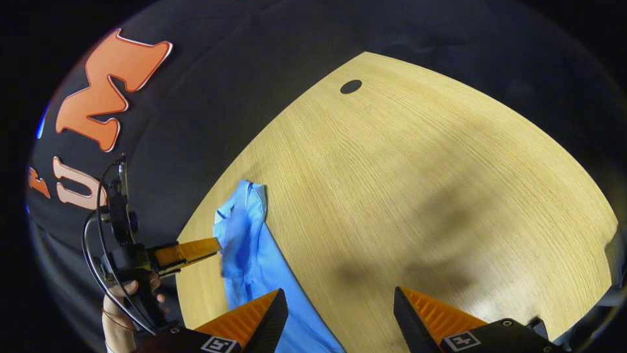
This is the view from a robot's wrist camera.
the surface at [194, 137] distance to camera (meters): 0.500
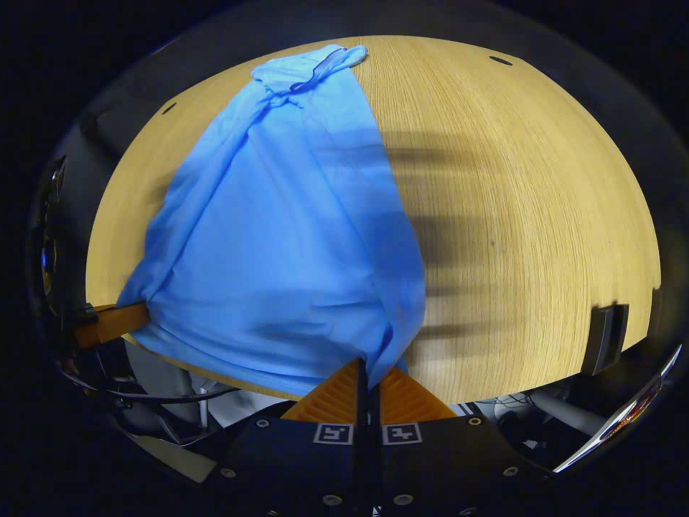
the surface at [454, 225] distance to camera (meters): 0.148
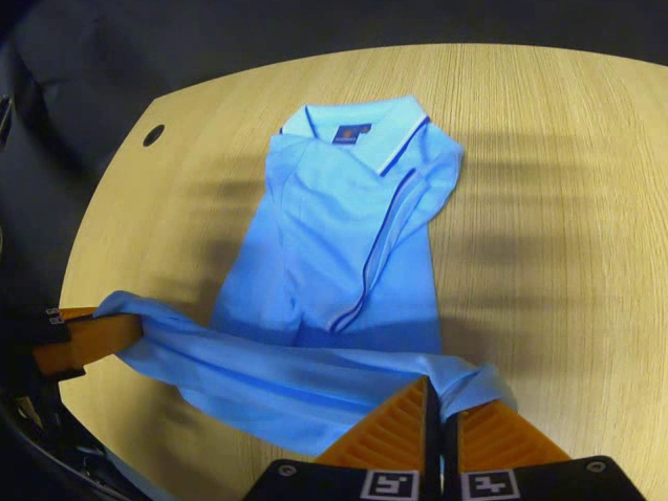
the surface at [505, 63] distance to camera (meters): 0.331
